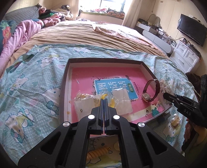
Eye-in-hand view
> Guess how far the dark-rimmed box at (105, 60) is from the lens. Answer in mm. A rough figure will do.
277 mm
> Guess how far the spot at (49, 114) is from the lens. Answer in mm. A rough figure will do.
144 mm
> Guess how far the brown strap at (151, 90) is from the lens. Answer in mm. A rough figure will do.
256 mm
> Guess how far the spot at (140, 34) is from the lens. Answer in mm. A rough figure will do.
1160 mm
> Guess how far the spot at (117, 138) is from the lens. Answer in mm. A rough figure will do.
140 mm
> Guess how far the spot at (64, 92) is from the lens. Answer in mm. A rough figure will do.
171 mm
